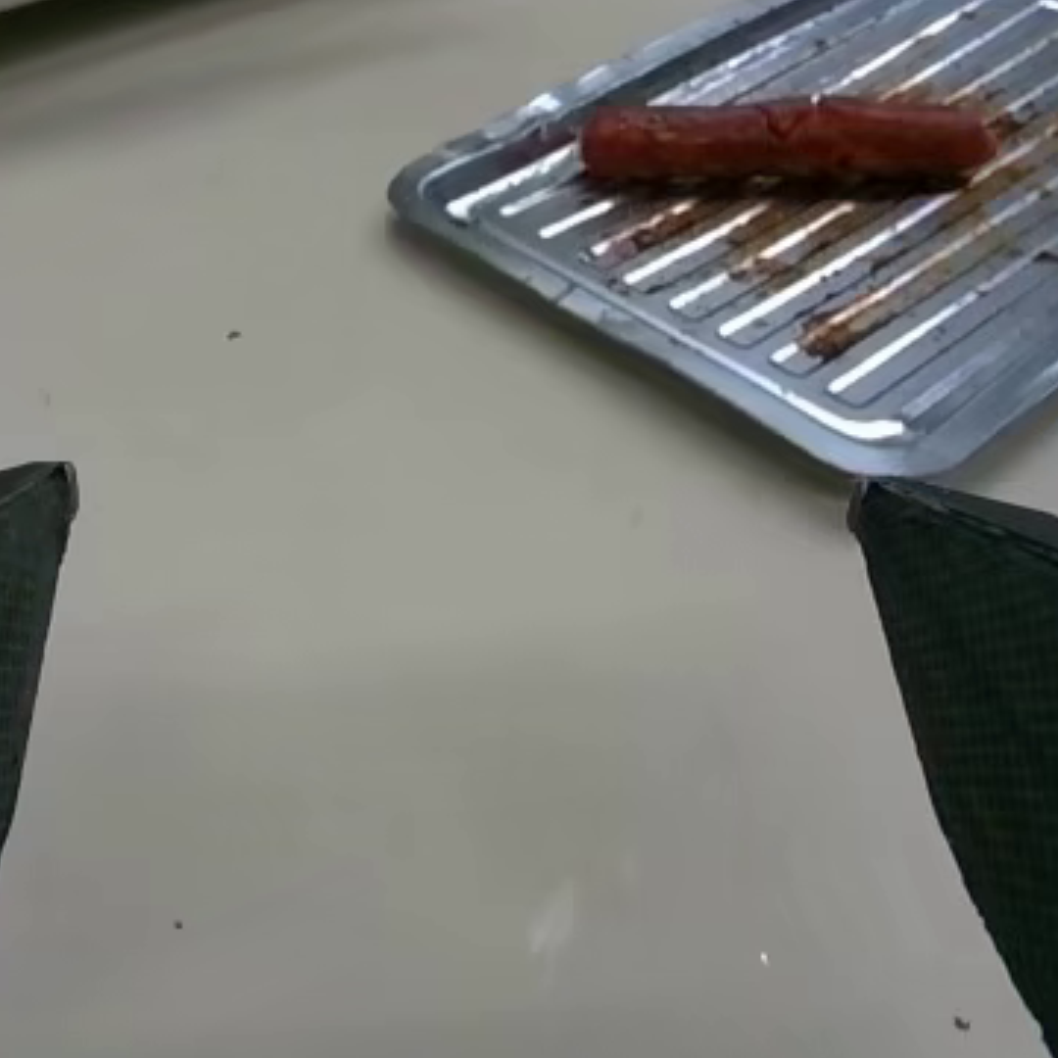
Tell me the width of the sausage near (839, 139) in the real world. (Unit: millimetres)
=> 17mm
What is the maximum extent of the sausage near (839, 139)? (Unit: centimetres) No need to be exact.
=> 9cm
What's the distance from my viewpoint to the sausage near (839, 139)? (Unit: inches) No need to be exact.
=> 10in
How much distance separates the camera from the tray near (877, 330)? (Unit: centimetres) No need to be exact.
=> 23cm
